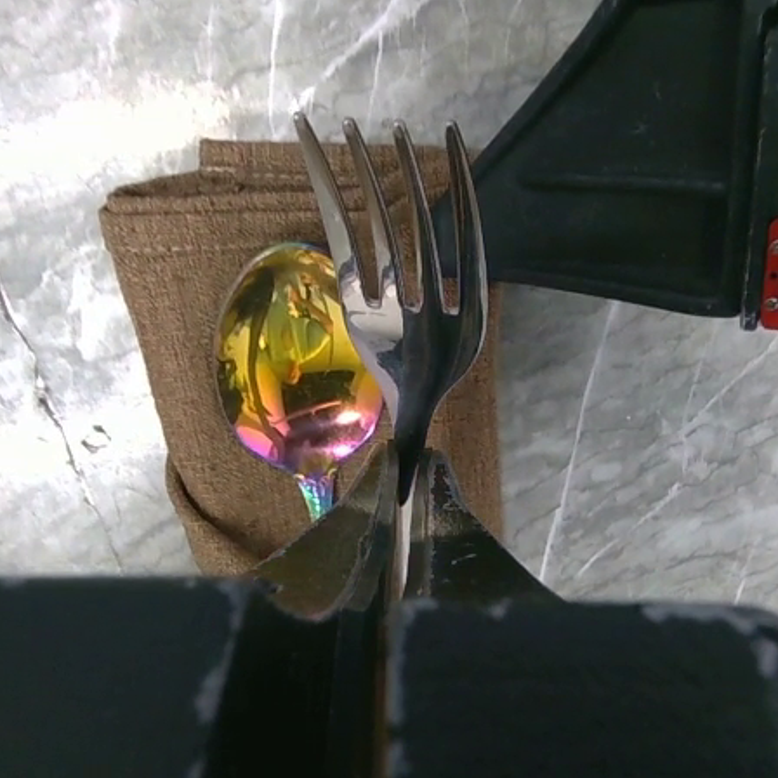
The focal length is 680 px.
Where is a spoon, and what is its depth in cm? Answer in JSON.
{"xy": [299, 396], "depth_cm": 16.6}
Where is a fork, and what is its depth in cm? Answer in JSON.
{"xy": [419, 344], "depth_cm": 13.5}
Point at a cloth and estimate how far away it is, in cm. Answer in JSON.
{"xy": [184, 231], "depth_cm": 16.9}
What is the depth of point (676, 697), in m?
0.030
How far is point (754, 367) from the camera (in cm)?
21.4
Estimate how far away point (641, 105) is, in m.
0.131
